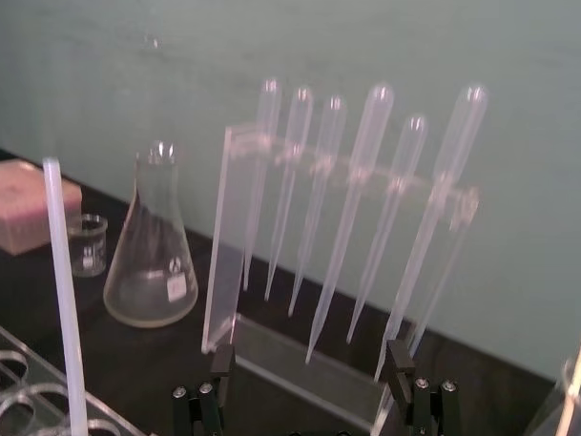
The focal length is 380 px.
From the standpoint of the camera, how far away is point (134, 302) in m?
0.320

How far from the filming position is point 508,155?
0.541 metres

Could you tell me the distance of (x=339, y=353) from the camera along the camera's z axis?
34.5 centimetres

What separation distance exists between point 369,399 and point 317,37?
1.755ft

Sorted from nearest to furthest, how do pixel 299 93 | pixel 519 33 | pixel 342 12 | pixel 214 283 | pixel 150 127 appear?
1. pixel 299 93
2. pixel 214 283
3. pixel 519 33
4. pixel 342 12
5. pixel 150 127

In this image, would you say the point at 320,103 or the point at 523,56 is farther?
the point at 320,103

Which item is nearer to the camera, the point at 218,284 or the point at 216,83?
the point at 218,284

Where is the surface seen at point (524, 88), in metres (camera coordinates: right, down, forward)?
(0.316, -0.176, 0.507)

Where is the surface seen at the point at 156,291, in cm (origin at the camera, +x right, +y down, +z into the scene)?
(-11.4, 6.3, 32.0)

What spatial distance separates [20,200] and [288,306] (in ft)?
0.974

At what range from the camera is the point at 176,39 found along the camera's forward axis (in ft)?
2.386

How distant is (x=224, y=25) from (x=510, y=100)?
0.486 meters

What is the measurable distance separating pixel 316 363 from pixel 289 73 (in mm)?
494

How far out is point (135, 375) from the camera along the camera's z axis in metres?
0.288

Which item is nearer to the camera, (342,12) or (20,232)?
(20,232)

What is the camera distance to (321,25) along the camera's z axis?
59.9 cm

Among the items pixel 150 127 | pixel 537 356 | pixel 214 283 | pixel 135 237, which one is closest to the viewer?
pixel 214 283

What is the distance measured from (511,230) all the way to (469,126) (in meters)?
0.461

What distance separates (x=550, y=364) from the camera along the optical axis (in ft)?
2.017

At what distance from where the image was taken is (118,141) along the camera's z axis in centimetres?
88.9

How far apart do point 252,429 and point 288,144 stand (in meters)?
0.202

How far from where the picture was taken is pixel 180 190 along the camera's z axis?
0.853 m

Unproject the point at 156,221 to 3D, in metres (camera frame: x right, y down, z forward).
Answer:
(-0.110, 0.003, 0.309)
